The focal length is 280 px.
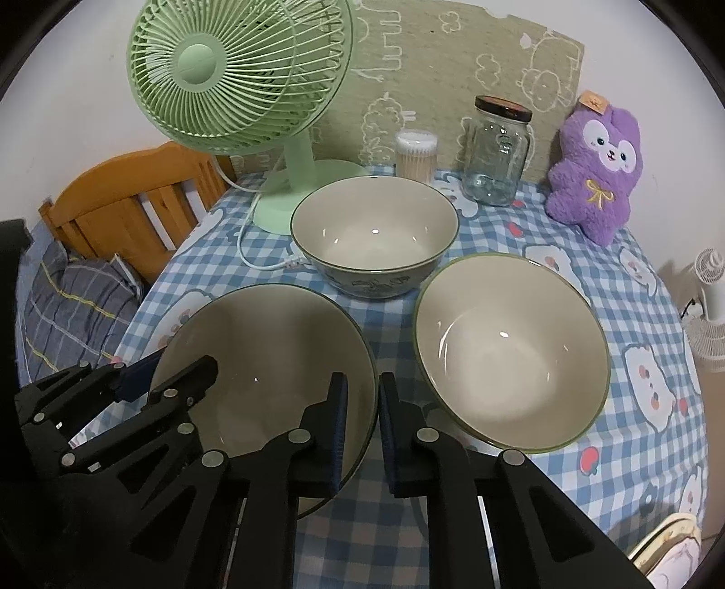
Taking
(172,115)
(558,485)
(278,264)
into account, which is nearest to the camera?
(558,485)

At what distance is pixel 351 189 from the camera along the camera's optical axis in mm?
236

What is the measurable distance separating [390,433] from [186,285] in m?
0.279

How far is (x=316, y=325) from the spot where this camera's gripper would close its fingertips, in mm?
44

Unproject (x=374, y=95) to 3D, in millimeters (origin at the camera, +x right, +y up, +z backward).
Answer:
(21, 304, -305)

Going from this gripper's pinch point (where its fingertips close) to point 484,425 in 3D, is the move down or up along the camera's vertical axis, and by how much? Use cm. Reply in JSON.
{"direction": "down", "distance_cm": 3.3}

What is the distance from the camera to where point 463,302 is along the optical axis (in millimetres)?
171

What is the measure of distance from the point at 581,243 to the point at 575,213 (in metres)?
0.042

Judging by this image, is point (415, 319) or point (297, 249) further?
point (297, 249)

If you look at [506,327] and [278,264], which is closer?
[506,327]

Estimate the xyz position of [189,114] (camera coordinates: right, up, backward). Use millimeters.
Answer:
(-140, 162, -154)

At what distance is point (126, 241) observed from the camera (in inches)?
22.05

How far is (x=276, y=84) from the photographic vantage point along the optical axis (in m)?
0.142

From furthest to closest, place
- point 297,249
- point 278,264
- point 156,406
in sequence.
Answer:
1. point 297,249
2. point 278,264
3. point 156,406

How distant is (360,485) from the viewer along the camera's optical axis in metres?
0.151

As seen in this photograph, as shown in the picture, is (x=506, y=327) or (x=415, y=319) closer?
(x=415, y=319)

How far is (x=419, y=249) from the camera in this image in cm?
22.7

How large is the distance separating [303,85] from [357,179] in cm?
10.3

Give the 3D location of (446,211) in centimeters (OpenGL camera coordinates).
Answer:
(6.8, 7.9, -20.3)

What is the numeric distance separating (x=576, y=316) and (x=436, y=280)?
0.330 feet

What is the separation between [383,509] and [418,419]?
0.101 metres

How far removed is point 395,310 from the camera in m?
0.230

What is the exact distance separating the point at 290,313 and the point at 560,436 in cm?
16.1

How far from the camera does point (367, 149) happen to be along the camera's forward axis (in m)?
0.378

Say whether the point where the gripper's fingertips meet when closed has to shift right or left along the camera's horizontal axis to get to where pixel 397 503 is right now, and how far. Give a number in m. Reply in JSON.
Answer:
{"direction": "right", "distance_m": 0.022}

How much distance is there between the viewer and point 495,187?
0.975ft

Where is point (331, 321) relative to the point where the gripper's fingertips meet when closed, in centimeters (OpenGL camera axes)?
(-1.6, 3.1, -1.5)
